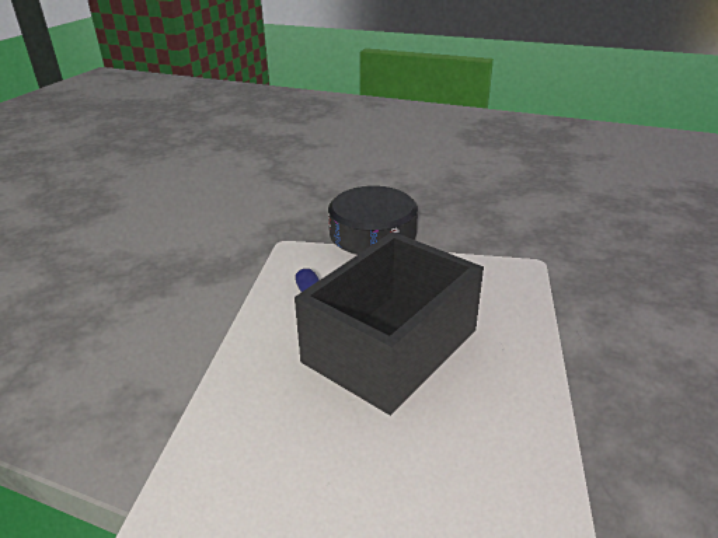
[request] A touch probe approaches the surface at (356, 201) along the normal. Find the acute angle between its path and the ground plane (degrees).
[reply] around 90 deg
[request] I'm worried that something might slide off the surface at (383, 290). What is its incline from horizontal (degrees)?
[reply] around 90 deg
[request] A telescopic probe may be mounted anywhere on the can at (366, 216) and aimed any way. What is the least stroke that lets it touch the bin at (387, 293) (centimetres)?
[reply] around 5.2 cm
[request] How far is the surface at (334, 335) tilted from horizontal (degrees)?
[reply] around 90 deg
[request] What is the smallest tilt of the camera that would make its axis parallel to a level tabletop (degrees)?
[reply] around 34 deg
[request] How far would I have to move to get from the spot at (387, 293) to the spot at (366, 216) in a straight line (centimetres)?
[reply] around 9.0 cm
